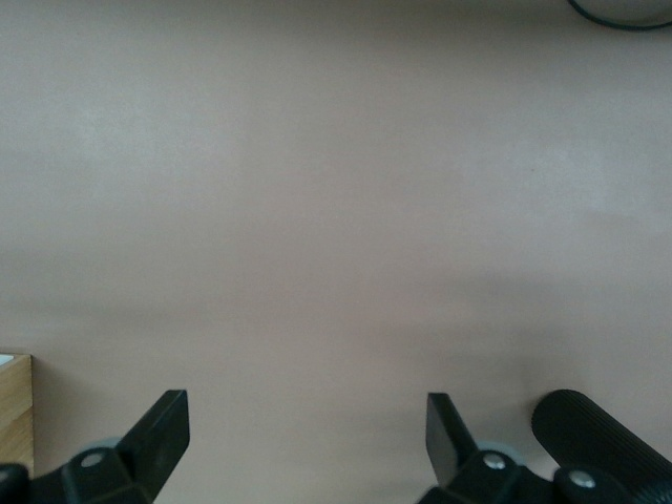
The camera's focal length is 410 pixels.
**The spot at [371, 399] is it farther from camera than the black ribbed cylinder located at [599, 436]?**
yes

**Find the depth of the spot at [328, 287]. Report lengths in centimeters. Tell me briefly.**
It's roughly 54.5 centimetres from the lens.

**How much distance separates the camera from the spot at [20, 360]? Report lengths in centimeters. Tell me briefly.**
Close to 52.8 centimetres.

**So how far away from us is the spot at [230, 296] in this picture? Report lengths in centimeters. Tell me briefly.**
Roughly 54.2 centimetres from the viewpoint.

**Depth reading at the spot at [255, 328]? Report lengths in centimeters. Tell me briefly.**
Roughly 54.9 centimetres.

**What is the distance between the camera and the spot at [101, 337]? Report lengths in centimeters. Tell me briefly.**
Maybe 54.3 centimetres.

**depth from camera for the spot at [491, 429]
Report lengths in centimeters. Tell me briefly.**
Close to 58.5 centimetres.

